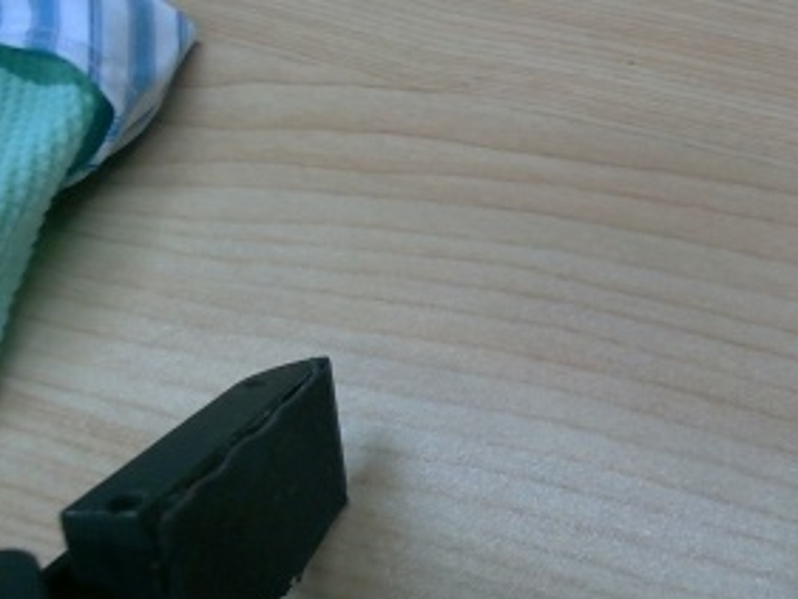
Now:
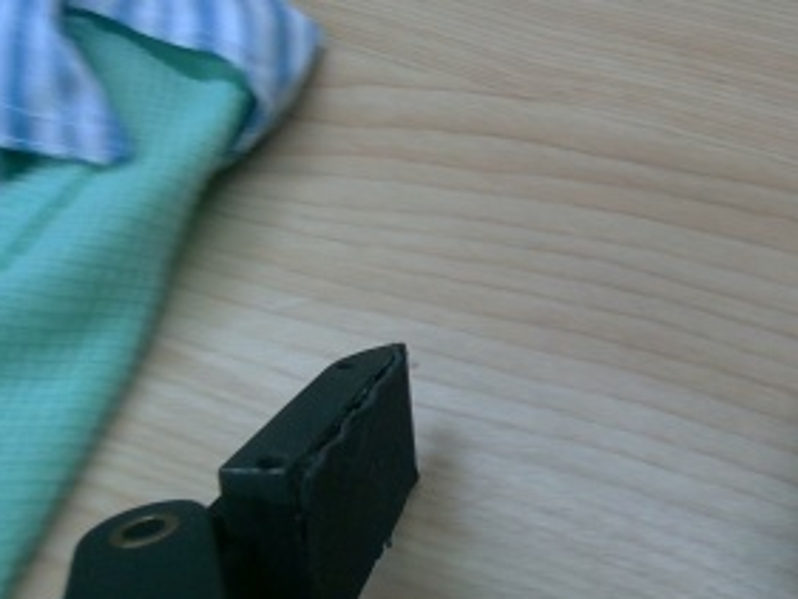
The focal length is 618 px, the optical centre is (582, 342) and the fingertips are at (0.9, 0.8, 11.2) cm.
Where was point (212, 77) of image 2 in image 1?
[53, 80]
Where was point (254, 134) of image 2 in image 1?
[109, 144]
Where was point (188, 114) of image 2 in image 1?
[24, 124]
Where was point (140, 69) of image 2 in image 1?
out of view
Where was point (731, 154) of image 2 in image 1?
[645, 142]
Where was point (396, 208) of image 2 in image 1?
[280, 219]
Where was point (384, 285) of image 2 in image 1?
[269, 305]
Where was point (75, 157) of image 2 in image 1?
out of view
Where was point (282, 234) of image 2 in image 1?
[151, 253]
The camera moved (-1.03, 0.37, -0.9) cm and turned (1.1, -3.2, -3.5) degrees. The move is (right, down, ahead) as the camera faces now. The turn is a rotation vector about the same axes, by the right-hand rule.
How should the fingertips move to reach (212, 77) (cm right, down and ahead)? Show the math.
Same point in image 1: (53, 80)
Lens distortion: small
Without the rotation = (53, 80) rotated by (-1.1, 3.2, 3.5) degrees = (129, 76)
Parallax in x = 129 - 212 = -83 px
Pixels from centre = 129 - 582 = -453 px
Depth = (focal length × move right - pixels from centre × move ahead) / parallax = (618 × (-1.03) - (-453) × (-0.9)) / (-83) = (-636.54 - 407.7) / (-83) = -1044.24 / (-83) = 12.6 cm
Right of the camera = (x - centre x) × depth / focal length = (212 - 582) × 12.6 / 618 = -7.5 cm
Down from the camera = (y - centre y) × depth / focal length = (77 - 342) × 12.6 / 618 = -5.4 cm
From the fingertips = (right, down, depth) - fingertips = (-7.5, -5.4, 12.6) - (0.9, 0.8, 11.2) = (-8.4, -6.2, 1.4) cm
Would the fingertips close on that exact spot? no
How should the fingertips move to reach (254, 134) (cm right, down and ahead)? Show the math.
Same point in image 1: (109, 144)
Lens distortion: small
Without the rotation = (109, 144) rotated by (-1.1, 3.2, 3.5) degrees = (176, 138)
Parallax in x = 176 - 254 = -78 px
Pixels from centre = 176 - 582 = -406 px
Depth = (focal length × move right - pixels from centre × move ahead) / parallax = (618 × (-1.03) - (-406) × (-0.9)) / (-78) = (-636.54 - 365.4) / (-78) = -1001.94 / (-78) = 12.8 cm
Right of the camera = (x - centre x) × depth / focal length = (254 - 582) × 12.8 / 618 = -6.8 cm
Down from the camera = (y - centre y) × depth / focal length = (134 - 342) × 12.8 / 618 = -4.3 cm
From the fingertips = (right, down, depth) - fingertips = (-6.8, -4.3, 12.8) - (0.9, 0.8, 11.2) = (-7.7, -5.1, 1.6) cm
Would the fingertips close on that exact spot? no
